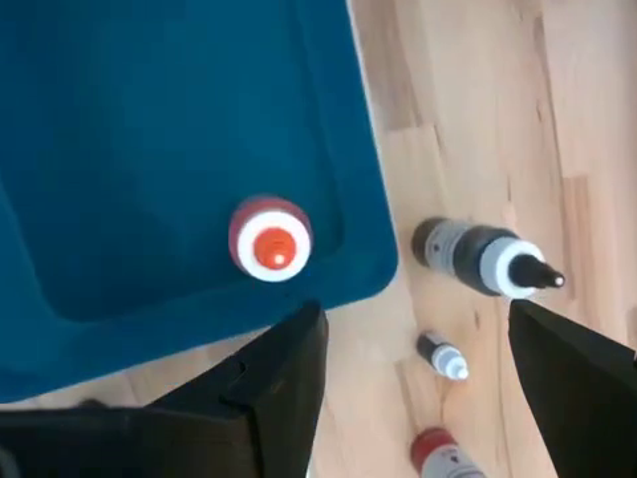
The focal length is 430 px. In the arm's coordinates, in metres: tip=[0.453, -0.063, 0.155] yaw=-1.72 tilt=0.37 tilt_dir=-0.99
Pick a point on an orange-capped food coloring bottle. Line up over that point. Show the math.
Orange-capped food coloring bottle: pixel (268, 225)
Spot straight below the gripper: (323, 241)
Gap right in the image ≈ -0.035 m
Gap up in the image ≈ 0.018 m
Image right, in the arm's axes = (cos(yaw), sin(yaw)) = (cos(-1.72), sin(-1.72)) = (-0.149, -0.989)
Image up, in the arm's axes = (-sin(yaw), cos(yaw)) = (0.989, -0.149)
Move = gap right × image right + gap up × image up = -0.035 × (-0.149, -0.989) + 0.018 × (0.989, -0.149) = (0.023, 0.032) m
New position = tip + move = (0.453, -0.063) + (0.023, 0.032) = (0.476, -0.031) m
Distance to move = √(0.023² + 0.032²) = 0.039 m
Lined up before moving (within 0.02 m)? 0.039 ≥ 0.02, so no
